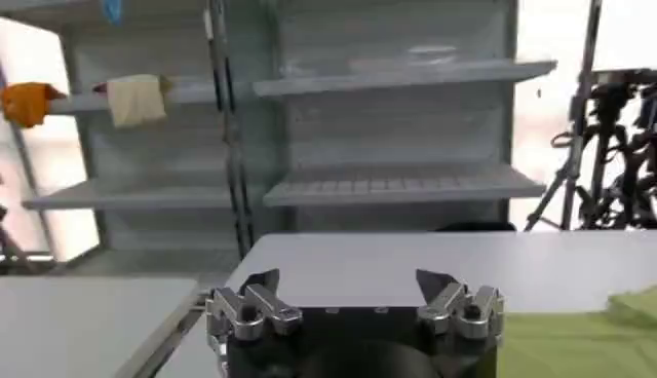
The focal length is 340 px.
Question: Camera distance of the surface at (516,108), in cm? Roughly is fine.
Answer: About 133 cm

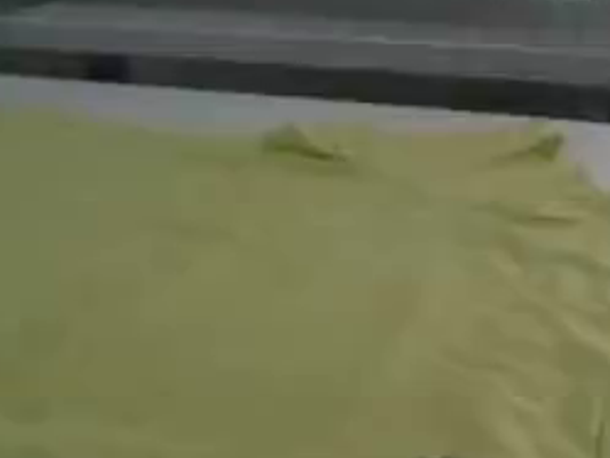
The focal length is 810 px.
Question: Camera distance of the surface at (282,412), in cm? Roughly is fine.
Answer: About 27 cm

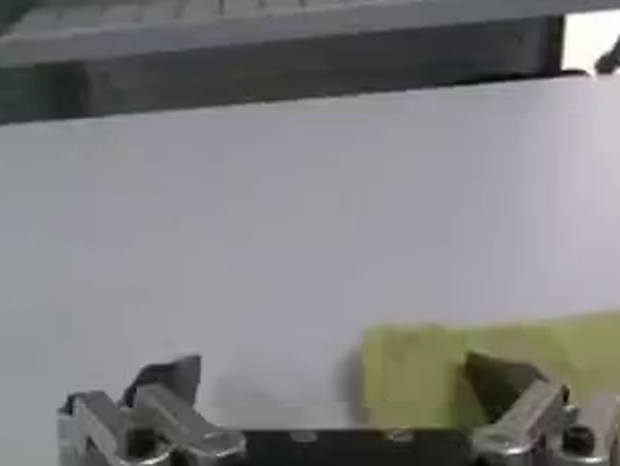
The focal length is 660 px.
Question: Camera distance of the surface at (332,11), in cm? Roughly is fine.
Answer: About 87 cm

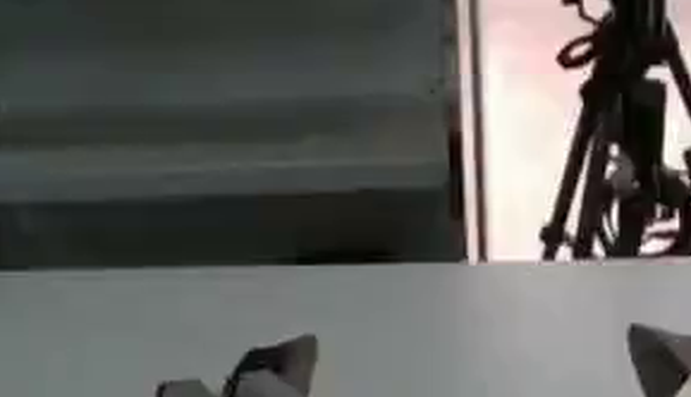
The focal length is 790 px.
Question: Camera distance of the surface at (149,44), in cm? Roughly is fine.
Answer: About 142 cm

